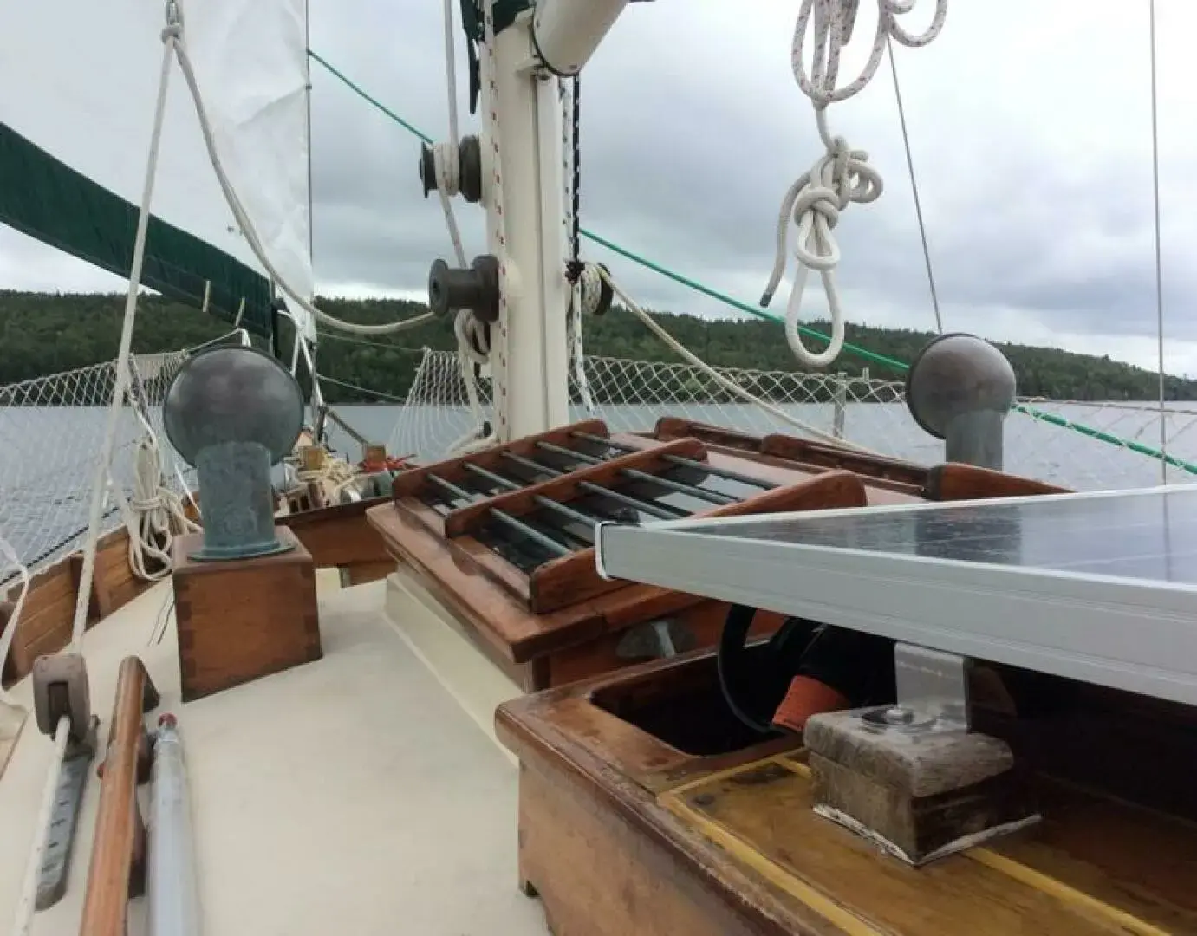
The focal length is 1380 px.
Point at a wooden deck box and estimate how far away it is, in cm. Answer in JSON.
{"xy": [243, 615], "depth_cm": 197.6}
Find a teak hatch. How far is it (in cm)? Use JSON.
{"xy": [588, 481], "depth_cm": 192.0}
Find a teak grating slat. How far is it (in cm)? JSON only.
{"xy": [570, 485], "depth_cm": 192.5}
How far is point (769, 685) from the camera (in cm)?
136.2
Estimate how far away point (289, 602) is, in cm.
201.1
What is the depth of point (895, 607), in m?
0.984
